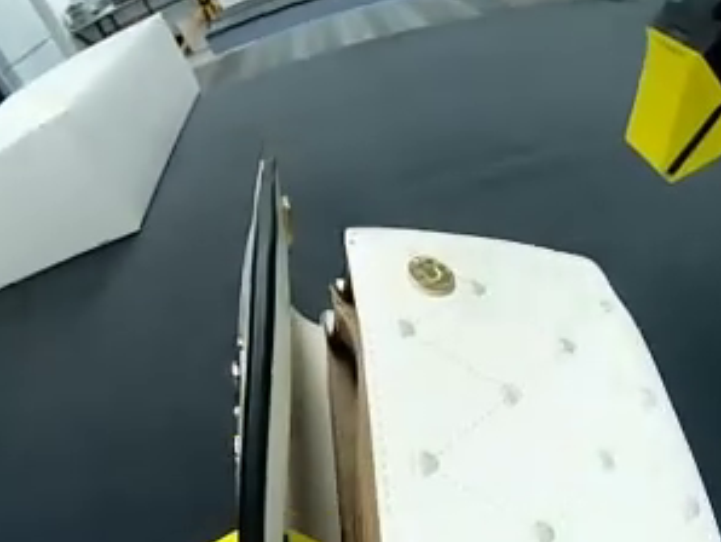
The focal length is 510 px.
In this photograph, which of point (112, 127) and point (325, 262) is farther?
point (112, 127)

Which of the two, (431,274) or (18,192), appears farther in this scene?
(18,192)

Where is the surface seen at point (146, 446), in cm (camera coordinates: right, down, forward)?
(-12.9, 10.5, 27.8)

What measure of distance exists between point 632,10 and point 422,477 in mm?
760

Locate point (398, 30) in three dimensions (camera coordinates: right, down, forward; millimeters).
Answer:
(68, -358, 703)

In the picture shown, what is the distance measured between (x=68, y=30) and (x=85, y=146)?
5.46 meters

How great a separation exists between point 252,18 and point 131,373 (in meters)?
1.03

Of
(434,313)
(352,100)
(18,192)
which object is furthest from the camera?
(352,100)

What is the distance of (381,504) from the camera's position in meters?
0.12

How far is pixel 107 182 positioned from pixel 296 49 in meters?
0.44

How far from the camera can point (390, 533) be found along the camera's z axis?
120 mm

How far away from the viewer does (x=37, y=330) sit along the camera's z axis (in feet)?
1.34

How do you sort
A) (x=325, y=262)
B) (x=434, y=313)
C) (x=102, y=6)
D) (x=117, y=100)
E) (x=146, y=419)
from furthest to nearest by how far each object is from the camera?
1. (x=102, y=6)
2. (x=117, y=100)
3. (x=325, y=262)
4. (x=146, y=419)
5. (x=434, y=313)

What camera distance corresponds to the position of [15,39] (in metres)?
3.66

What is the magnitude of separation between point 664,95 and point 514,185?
0.24m

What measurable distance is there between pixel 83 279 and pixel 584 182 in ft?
1.47

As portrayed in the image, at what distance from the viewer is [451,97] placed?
496 mm

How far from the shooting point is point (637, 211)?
0.32 m

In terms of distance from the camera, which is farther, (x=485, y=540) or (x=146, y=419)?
(x=146, y=419)

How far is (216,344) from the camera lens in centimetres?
32.8

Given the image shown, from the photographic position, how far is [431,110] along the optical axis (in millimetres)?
486

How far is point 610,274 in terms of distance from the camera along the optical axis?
287 millimetres

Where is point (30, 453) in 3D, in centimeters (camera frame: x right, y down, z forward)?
(-23.7, 12.8, 29.7)
